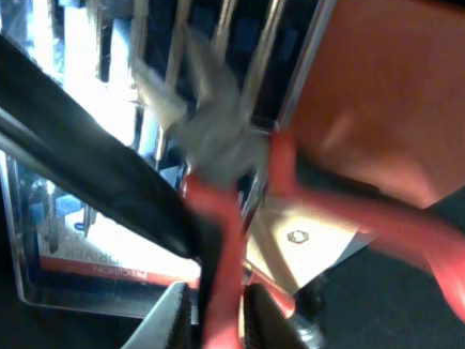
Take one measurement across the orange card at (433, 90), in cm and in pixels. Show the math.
Actual span ≈ 5.1 cm
Endpoints: (398, 197), (459, 12)
Apparent span = √((459 - 398)² + (197 - 12)²) = 195 px
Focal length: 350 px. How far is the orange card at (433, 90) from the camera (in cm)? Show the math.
Distance from the camera = focal length × actual span / apparent span = 350 × 5.1 / 195 = 9.2 cm
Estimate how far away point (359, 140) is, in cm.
9.7
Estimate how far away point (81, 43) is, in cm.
8.6
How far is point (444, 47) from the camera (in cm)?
8.3
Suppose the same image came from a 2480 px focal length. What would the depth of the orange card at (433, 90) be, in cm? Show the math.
Distance from the camera = focal length × actual span / apparent span = 2480 × 5.1 / 195 = 64.9 cm
